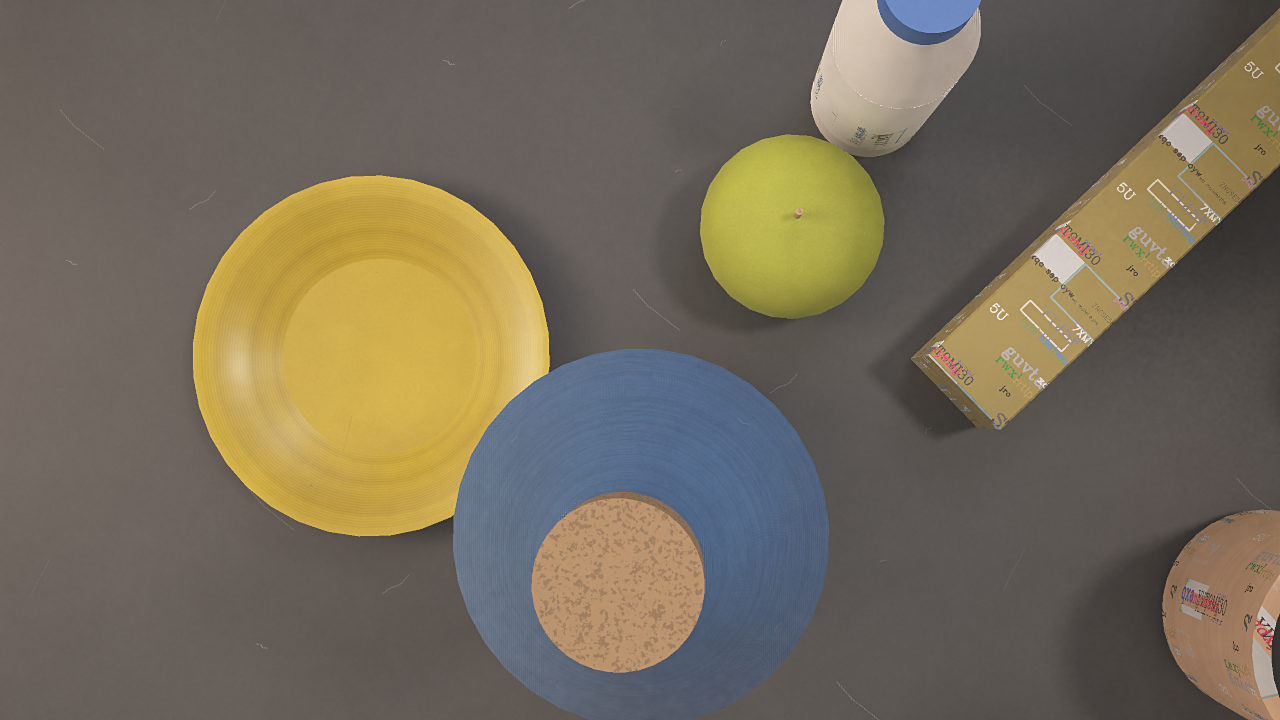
Prompt: Depth of the plate at pixel (364, 351) minus depth of the spot at pixel (920, 46)? Report lengths in inches. Roughly is fine. Tell me briefly.
Response: 5in, approximately.

Prompt: For the spot at pixel (777, 676) and the bottle at pixel (640, 537), whose distance to the camera is larger? Tell me briefly.
Response: The more distant is the spot at pixel (777, 676).

Prompt: How much distance separates the camera from the spot at pixel (1249, 88)? Report lengths in inches. Roughly is fine. Tell me briefly.
Response: Approximately 19in.

Prompt: How far does the spot at pixel (351, 363) lie from the point of view of this shot? Report lengths in inches. Roughly is fine. Tell me briefly.
Response: About 21in.

Prompt: Give me the range from the camera to the spot at pixel (374, 181). Report lengths in inches. Roughly is fine. Tell me briefly.
Response: It's roughly 21in from the lens.

Prompt: The spot at pixel (903, 337) — depth? Report lengths in inches. Roughly is fine. Tell me briefly.
Response: Roughly 21in.

Prompt: Tell me the distance from the viewpoint to the spot at pixel (66, 290). Report lengths in inches. Roughly is fine. Tell me briefly.
Response: Somewhere near 22in.

Prompt: What's the 3D distance the bottle at pixel (640, 537) to the plate at pixel (364, 351)? Report lengths in inches. Roughly is fine. Tell me briefly.
Response: Around 13in, point to point.

